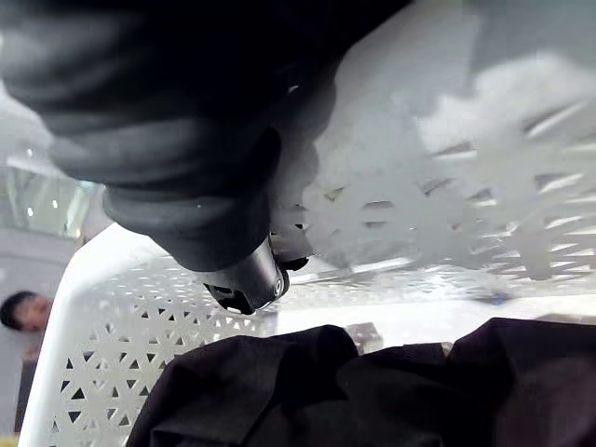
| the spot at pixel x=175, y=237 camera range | 7.2cm |
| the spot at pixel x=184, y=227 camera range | 6.8cm |
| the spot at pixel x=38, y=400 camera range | 14.5cm |
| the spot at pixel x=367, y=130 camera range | 6.1cm |
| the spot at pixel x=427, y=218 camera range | 8.8cm |
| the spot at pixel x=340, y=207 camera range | 8.6cm |
